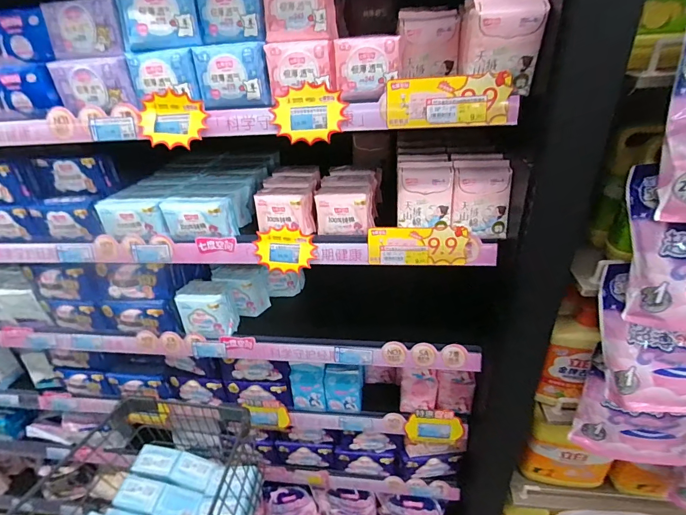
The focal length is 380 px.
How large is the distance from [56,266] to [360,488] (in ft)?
3.311

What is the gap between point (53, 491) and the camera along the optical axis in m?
1.314

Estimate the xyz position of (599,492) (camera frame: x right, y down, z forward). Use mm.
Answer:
(654, 597, 983)

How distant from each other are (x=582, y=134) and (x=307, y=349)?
650 mm

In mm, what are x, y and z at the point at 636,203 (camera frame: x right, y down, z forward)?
(417, -76, 547)

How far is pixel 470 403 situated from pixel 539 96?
0.722m

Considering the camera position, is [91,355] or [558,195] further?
[91,355]

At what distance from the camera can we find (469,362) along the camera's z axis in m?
0.814

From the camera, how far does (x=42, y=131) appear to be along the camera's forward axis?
0.674m

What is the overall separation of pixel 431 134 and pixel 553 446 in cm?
77.8

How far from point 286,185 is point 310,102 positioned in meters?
0.212

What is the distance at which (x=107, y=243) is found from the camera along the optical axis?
78.4 cm

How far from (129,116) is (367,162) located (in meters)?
0.566

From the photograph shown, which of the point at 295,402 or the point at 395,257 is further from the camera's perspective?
the point at 295,402

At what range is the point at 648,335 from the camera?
0.609 metres

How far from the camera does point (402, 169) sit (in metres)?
0.696

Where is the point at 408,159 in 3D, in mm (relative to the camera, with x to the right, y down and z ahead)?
(128, -194, 748)

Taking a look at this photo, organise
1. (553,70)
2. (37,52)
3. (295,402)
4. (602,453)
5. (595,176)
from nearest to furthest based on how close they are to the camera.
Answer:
(553,70) → (595,176) → (37,52) → (602,453) → (295,402)

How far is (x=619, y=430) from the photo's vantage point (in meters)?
0.706

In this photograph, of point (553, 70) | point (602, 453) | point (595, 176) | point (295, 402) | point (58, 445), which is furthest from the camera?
point (58, 445)

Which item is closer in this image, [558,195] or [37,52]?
[558,195]

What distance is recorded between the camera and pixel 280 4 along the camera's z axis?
1.878 feet

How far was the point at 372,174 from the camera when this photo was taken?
824 millimetres
